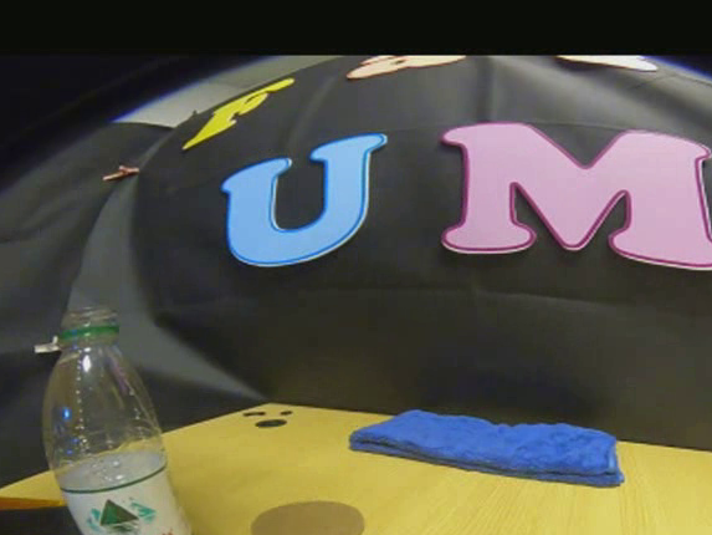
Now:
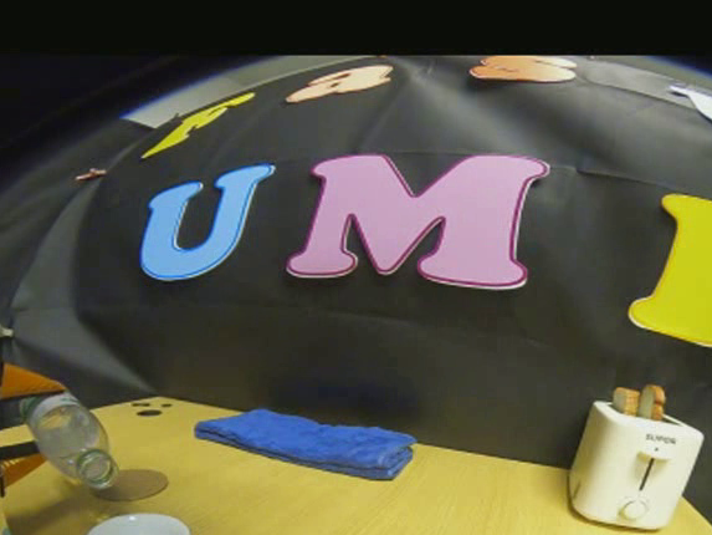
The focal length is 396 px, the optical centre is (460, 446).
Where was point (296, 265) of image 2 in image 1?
[455, 239]
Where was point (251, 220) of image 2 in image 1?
[376, 193]
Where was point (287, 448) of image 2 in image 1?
[487, 457]
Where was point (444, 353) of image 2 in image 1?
[643, 340]
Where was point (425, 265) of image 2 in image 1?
[618, 241]
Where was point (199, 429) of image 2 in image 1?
[357, 440]
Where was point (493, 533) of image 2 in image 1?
out of view
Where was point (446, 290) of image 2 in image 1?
[642, 270]
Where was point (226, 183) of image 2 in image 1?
[326, 155]
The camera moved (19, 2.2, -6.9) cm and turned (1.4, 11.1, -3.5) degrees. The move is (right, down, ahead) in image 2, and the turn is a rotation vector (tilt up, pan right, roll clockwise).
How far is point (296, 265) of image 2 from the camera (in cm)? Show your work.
Match in image 1: (455, 239)
Lens distortion: too large to triangulate
Estimated depth ≈ 57.4 cm
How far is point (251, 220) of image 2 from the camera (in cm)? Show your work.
Match in image 1: (376, 193)
Lens distortion: too large to triangulate
Estimated depth ≈ 55.3 cm
